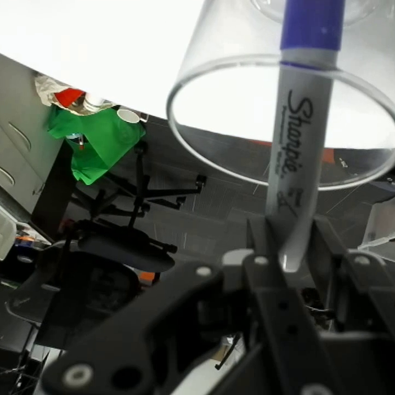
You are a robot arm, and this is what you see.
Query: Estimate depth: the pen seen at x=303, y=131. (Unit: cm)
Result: 13.6 centimetres
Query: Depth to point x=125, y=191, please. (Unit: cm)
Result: 246.0 centimetres
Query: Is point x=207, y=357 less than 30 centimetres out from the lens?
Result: yep
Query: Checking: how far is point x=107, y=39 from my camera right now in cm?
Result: 24.5 centimetres
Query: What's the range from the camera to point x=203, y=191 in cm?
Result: 255.6 centimetres
